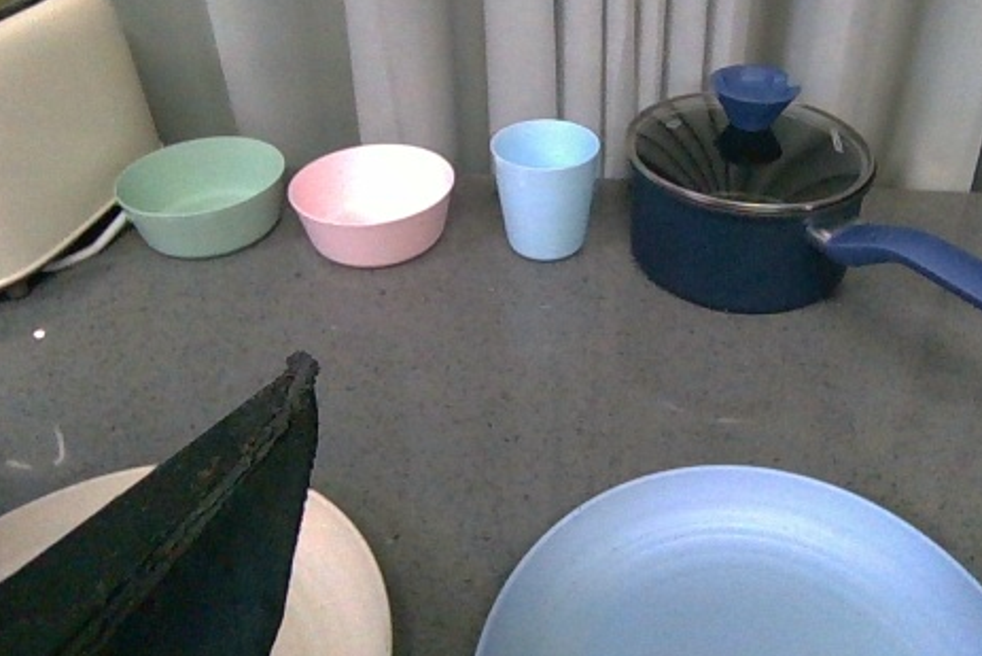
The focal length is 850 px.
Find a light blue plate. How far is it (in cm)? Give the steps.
Position in the image: (758, 601)
Opposite edges: (505, 584), (980, 584)
Span in pixels = 980 - 505 = 475 px
True span ~ 20.1 cm
Depth = focal length * true span / span in pixels = 850 * 20.1 / 475 = 36.0 cm
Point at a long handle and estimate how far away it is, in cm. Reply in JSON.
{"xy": [959, 289], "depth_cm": 44.5}
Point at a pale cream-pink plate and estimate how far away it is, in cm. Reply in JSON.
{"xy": [346, 618], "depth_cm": 33.8}
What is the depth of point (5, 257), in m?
0.54
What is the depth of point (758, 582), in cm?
37.8
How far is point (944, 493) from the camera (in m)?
0.43
